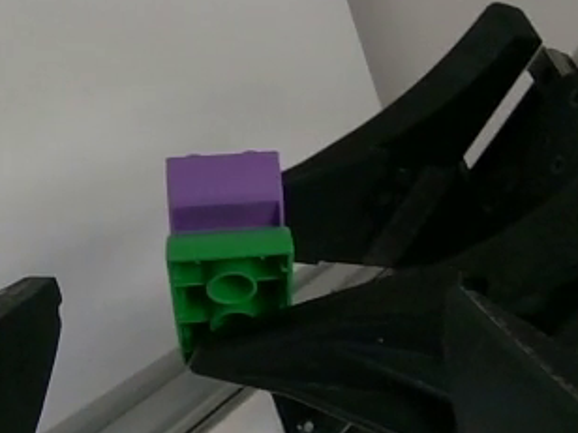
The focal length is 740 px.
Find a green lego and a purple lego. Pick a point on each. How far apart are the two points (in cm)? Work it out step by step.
Green lego: at (231, 274), depth ≈ 19.1 cm
Purple lego: at (220, 194), depth ≈ 20.2 cm
Offset across the image ≈ 2.1 cm
Depth offset = 20.2 - 19.1 = 1.1 cm
Total distance = sqrt(offset across the image^2 + depth offset^2) = sqrt(2.1^2 + 1.1^2) = 2.4 cm
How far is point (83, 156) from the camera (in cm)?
50.4
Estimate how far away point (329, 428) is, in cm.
63.9
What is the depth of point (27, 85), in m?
0.478
